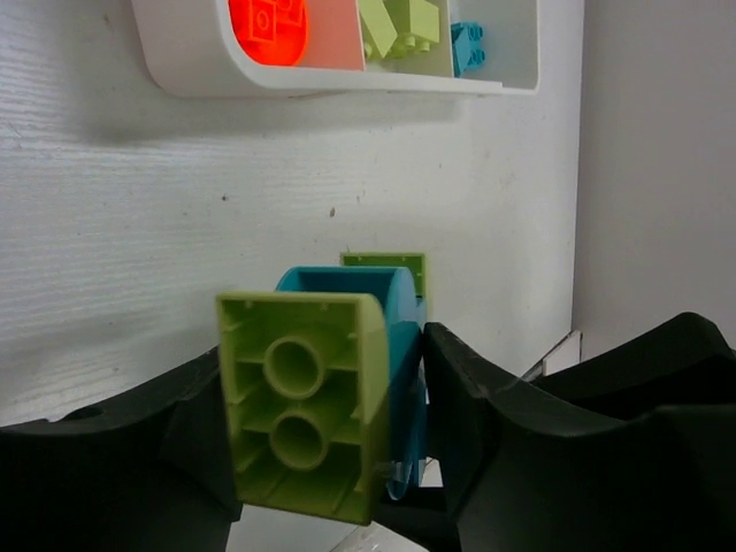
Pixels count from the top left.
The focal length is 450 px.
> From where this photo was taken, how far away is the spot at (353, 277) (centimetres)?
Looks like 11.8 centimetres.
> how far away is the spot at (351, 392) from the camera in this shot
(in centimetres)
9.5 centimetres, roughly.
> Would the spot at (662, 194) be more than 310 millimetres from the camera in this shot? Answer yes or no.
Yes
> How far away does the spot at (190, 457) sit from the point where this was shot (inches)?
Estimated at 3.2 inches.
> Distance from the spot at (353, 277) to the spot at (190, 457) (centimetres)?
I get 5.7 centimetres.
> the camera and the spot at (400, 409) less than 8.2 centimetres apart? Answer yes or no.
No
